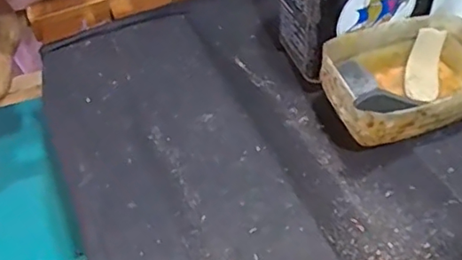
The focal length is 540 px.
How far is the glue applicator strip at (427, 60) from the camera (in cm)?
63.9
